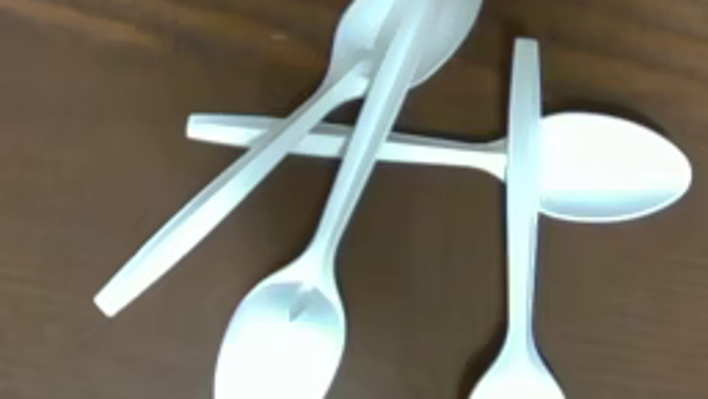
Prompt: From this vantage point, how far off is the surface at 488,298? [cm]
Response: About 29.8 centimeters.

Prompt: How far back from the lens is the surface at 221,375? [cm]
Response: I'd estimate 28.7 centimeters.

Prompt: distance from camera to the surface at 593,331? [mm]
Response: It's about 296 millimeters away.

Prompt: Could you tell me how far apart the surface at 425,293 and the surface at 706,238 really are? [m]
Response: Close to 0.100 meters.

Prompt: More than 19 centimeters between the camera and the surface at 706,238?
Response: yes

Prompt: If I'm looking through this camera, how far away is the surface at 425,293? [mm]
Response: Approximately 298 millimeters.

